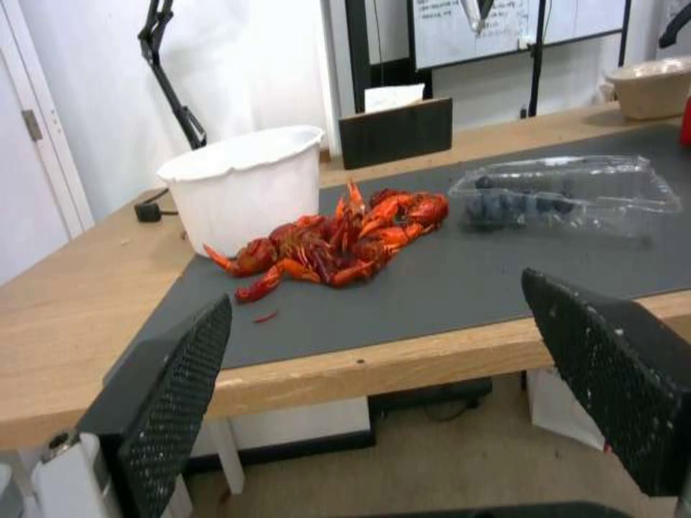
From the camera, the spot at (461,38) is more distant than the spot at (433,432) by 124 cm.
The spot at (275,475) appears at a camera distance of 116 cm.
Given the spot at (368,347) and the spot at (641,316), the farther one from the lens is the spot at (368,347).
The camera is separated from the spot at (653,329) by 8 cm.
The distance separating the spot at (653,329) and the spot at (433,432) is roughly 120 cm.
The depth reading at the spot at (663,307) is 26 cm.
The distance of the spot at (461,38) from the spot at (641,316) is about 271 cm.
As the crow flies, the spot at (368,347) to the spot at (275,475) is 103 cm.
